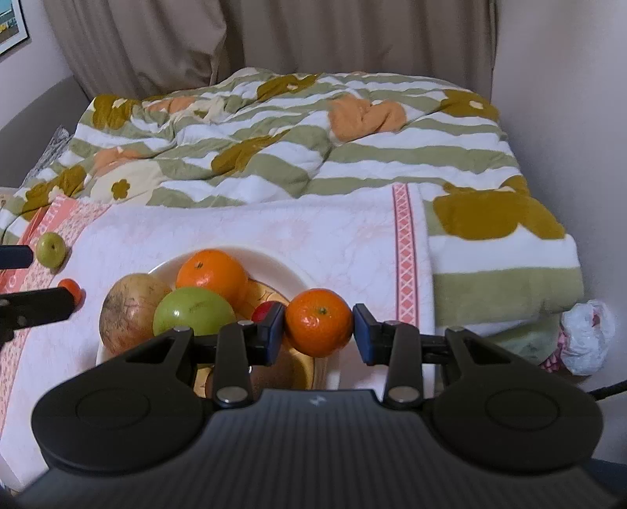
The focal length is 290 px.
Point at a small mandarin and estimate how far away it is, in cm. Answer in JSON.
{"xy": [318, 322], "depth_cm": 12.8}
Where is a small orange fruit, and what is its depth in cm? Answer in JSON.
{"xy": [73, 290], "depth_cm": 25.5}
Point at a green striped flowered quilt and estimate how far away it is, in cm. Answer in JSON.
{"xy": [298, 149], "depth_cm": 66.1}
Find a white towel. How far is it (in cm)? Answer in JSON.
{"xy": [314, 231], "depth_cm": 29.0}
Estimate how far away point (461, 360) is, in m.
0.07
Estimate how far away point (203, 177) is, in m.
0.71
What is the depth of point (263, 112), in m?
0.87
